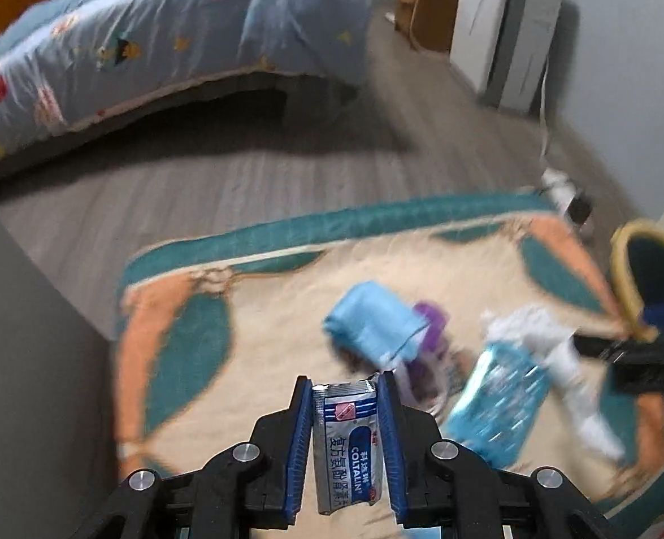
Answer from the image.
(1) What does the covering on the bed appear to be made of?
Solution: Printed fabric
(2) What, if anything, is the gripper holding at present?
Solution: The gripper is holding a small silver-and-blue packet between its two jaws.
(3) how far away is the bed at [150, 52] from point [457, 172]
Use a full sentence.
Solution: The distance from point [457, 172] to the bed at [150, 52] is 85.4 cm.
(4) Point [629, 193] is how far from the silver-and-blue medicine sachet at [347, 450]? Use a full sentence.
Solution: Going straight from the silver-and-blue medicine sachet at [347, 450] to point [629, 193] covers 105.6 cm.
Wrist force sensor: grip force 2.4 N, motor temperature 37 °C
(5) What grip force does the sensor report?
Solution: 2.4 N
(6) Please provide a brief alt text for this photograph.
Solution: A robotic gripper is positioned above a patterned mat strewn with assorted items in a bedroom.
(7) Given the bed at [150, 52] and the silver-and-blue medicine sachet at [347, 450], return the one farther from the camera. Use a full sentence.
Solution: Depth comparison of the bed at [150, 52] and the silver-and-blue medicine sachet at [347, 450]: the farther is the bed.
